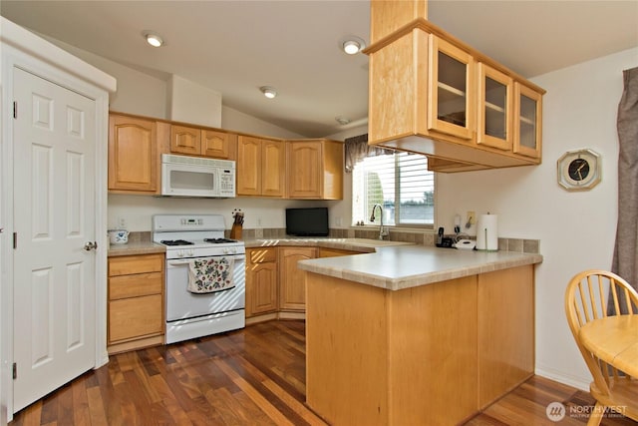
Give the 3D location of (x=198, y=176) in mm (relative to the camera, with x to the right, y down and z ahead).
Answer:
(-1235, -379, 3404)

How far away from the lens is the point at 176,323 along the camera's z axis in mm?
2984

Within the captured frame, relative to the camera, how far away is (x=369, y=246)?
9.78ft

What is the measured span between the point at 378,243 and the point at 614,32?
2.20 m

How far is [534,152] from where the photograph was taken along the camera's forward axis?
2352 mm

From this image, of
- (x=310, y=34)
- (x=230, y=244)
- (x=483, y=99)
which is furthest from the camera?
(x=230, y=244)

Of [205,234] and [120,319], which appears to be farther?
[205,234]

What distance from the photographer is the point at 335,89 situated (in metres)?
3.20

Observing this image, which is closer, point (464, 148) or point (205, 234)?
point (464, 148)

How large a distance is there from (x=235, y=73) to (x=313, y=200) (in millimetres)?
1827

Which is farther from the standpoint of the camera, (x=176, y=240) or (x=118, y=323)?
(x=176, y=240)

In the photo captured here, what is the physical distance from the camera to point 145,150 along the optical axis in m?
3.12

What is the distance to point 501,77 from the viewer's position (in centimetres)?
205

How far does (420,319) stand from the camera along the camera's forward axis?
1657 millimetres

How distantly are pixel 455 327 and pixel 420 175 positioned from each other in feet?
6.09

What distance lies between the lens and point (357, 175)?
4.16m

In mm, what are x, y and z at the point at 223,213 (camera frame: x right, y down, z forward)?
(-1138, 0, 3959)

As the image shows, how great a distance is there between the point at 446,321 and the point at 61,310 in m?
2.47

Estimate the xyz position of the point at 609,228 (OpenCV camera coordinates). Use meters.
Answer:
(1.87, 0.10, 2.13)

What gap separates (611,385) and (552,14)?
187 centimetres

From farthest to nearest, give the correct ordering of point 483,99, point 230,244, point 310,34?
point 230,244, point 310,34, point 483,99

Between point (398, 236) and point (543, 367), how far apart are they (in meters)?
1.60

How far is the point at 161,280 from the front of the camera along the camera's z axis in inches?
116
